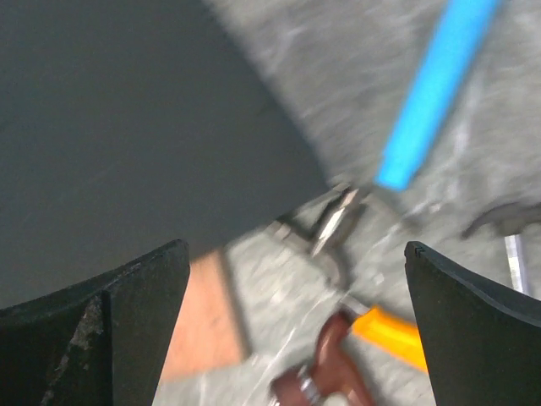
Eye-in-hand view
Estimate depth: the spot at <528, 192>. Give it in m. 0.258 meters
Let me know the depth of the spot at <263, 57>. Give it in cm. 33.9 centimeters
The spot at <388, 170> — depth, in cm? 27.3 centimeters
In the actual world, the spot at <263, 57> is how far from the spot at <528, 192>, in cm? 25.1 centimeters
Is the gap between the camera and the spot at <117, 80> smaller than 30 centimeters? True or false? true
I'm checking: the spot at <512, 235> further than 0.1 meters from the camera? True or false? true
